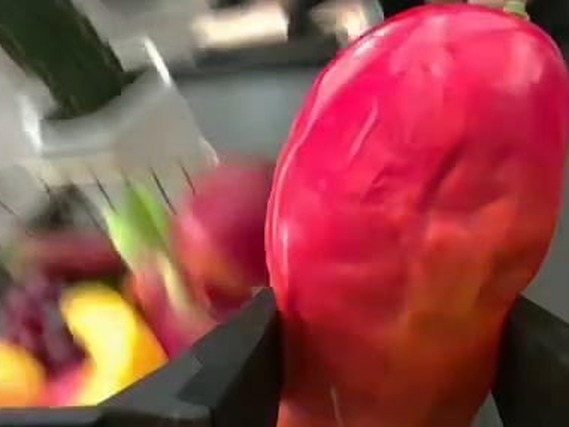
Prompt: what is distance of point 399,124 to the camera
Response: 75 millimetres

Prompt: Let me know the depth of point 517,399.
Response: 81 millimetres

Prompt: Are the camera and point 274,315 separated by more than 60 millimetres? True or false?
Response: True

Prompt: What's the spatial distance between point 399,124 and point 12,38?
Response: 405 millimetres

